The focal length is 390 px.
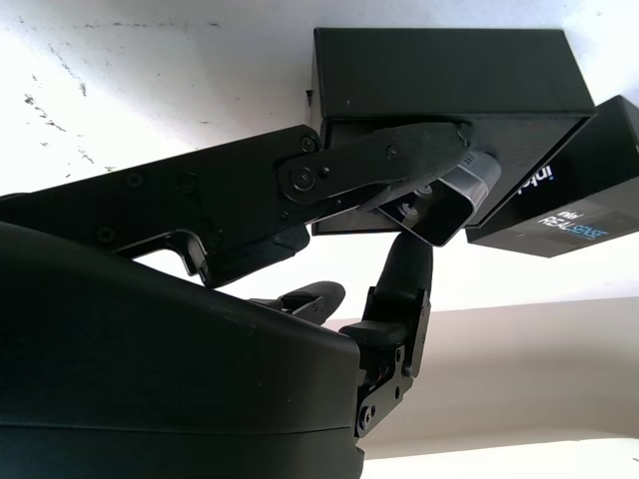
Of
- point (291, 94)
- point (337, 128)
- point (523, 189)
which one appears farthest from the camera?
point (523, 189)

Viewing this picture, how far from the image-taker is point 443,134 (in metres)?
0.11

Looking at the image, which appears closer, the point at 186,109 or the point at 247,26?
the point at 247,26

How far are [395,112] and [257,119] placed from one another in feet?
0.24

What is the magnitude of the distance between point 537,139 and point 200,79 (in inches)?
4.80

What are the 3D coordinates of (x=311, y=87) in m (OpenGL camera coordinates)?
(-0.007, 0.059, -0.150)

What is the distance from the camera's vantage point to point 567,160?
18.8 cm

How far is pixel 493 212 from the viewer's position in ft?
0.59

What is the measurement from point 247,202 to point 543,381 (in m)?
0.82

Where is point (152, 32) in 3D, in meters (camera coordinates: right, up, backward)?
(-0.057, 0.067, -0.126)

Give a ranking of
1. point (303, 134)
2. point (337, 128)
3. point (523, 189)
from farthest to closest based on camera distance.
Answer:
point (523, 189) > point (337, 128) > point (303, 134)

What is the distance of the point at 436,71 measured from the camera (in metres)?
0.12

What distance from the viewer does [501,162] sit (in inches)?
5.68

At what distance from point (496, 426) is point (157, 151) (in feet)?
2.45

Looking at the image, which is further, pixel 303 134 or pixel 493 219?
pixel 493 219

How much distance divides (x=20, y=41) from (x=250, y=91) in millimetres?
74

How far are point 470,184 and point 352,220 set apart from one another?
56mm

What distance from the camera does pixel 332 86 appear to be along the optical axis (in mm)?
117

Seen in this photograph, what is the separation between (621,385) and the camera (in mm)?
741

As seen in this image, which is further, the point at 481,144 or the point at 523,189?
the point at 523,189

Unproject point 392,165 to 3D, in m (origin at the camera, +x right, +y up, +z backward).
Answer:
(0.016, 0.019, -0.100)

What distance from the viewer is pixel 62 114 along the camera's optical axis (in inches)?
6.19

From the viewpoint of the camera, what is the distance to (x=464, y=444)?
0.69 m
